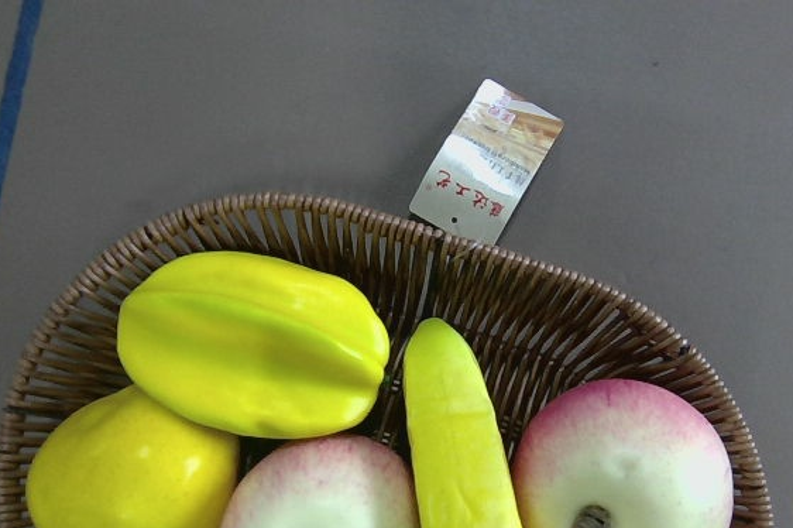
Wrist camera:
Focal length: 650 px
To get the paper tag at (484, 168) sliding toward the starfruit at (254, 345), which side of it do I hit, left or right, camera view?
right
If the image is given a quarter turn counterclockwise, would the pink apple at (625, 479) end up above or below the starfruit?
above
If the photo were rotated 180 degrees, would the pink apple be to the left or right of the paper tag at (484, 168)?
left
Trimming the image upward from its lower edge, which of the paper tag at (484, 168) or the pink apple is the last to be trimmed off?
the paper tag
